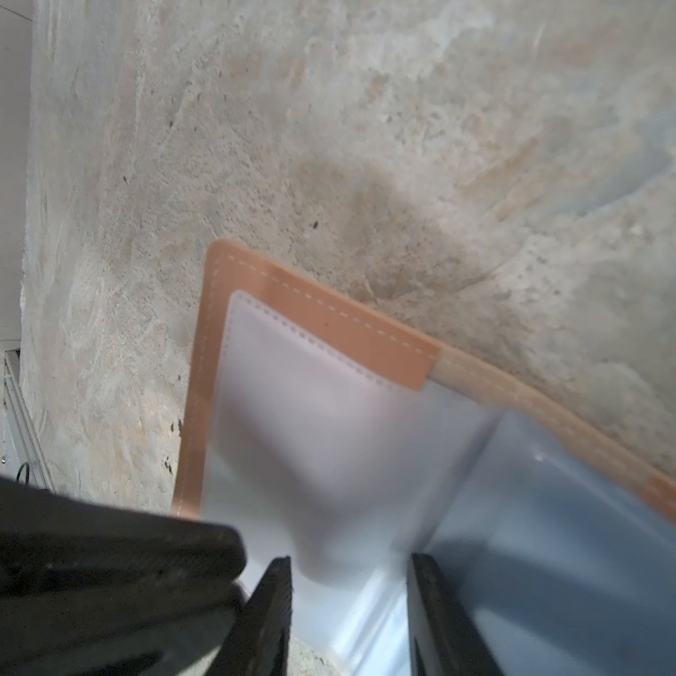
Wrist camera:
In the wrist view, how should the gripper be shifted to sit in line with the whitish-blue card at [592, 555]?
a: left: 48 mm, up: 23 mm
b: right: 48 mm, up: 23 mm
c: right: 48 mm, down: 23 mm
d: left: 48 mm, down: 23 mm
b: right: 48 mm, up: 23 mm
